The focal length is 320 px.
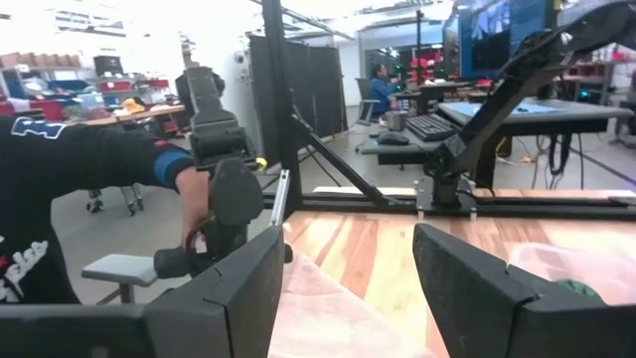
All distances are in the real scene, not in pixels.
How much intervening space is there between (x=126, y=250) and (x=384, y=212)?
7.974 feet

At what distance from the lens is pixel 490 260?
77mm

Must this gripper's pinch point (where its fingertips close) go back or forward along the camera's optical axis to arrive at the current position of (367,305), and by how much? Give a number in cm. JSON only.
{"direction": "forward", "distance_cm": 33.5}

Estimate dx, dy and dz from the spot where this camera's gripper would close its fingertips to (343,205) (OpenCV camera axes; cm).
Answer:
(4.9, 4.3, 67.7)

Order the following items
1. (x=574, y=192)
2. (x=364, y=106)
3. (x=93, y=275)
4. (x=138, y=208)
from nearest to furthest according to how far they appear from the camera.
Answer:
1. (x=574, y=192)
2. (x=93, y=275)
3. (x=138, y=208)
4. (x=364, y=106)

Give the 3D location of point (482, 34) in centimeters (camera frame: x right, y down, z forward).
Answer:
(58.8, -52.3, 114.9)

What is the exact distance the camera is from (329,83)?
17.941 ft

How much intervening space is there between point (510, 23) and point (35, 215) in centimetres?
123.8

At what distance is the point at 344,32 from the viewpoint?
5.207 m

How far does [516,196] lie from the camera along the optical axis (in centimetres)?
75.1

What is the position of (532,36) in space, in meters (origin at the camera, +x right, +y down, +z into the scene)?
(0.314, -0.211, 0.470)

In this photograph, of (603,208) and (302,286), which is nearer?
(302,286)

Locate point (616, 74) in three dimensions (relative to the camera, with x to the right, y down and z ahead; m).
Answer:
(3.952, -1.406, 4.249)

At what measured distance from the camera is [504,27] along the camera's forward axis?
993 millimetres

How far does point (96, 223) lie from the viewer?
3.091 m

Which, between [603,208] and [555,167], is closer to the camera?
[603,208]

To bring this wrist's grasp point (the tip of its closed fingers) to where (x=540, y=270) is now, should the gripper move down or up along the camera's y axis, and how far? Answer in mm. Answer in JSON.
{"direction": "down", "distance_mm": 94}

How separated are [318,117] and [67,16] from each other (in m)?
3.712

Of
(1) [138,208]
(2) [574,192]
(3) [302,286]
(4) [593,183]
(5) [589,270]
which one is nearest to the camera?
(5) [589,270]

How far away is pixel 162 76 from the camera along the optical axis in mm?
4866

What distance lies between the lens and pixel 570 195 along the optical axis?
72.1 centimetres

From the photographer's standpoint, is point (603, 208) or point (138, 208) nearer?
point (603, 208)

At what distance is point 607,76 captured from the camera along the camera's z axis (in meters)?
4.379

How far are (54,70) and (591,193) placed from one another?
17.286ft

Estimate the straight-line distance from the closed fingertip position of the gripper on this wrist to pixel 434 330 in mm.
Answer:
366

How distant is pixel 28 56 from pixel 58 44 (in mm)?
576

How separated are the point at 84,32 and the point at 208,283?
19.013 feet
